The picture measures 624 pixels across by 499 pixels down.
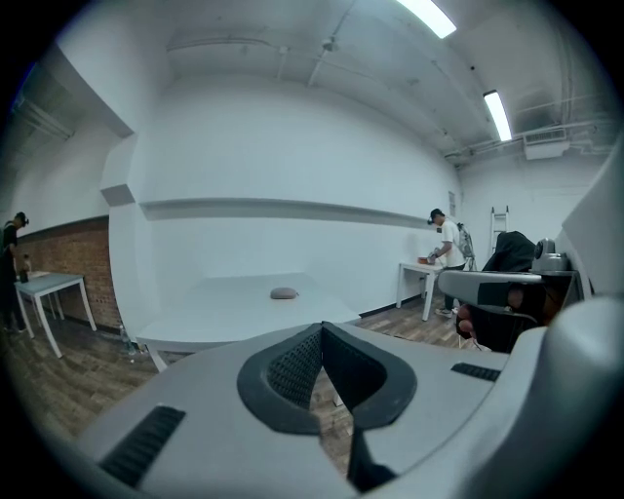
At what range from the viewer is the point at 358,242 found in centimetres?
197.0

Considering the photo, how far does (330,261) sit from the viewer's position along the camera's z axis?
1.838 meters

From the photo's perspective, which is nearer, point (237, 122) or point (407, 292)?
point (237, 122)

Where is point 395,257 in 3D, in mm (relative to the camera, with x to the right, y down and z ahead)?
(1289, 144, 2274)

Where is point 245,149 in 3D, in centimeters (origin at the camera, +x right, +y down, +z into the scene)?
(-72.6, -100.6, 123.8)

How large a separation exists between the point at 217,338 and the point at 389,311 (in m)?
2.514

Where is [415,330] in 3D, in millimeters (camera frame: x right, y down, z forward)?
(1338, 1114, 1638)

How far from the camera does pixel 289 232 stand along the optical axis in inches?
64.04

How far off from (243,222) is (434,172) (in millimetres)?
3673

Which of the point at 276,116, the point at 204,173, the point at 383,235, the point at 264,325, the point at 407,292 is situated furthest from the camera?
the point at 407,292

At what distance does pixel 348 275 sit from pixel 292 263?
2.594 feet

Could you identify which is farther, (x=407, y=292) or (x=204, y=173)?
(x=407, y=292)

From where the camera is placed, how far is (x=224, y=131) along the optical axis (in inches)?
44.59

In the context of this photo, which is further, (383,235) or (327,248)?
(383,235)

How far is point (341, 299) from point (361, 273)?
461mm

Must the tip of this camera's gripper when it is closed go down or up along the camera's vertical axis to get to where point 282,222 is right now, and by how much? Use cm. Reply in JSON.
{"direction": "up", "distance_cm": 34.6}

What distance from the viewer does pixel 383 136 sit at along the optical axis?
1.871 meters

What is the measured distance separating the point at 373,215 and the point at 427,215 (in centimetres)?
129.0

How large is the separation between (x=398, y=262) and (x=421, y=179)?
162.2 centimetres

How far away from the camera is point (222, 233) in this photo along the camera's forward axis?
1.374 metres

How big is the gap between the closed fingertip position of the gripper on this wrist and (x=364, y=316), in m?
2.364

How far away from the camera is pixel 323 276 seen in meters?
1.819

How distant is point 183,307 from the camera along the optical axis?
0.686m

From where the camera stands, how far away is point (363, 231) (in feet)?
6.527

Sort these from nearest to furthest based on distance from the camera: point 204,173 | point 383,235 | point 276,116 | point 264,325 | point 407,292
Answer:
point 264,325 → point 204,173 → point 276,116 → point 383,235 → point 407,292

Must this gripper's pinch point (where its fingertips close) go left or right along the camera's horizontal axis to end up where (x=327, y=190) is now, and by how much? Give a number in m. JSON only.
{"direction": "right", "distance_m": 0.103}

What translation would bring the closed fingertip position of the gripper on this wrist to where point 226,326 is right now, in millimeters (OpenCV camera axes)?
(-434, 314, 474)
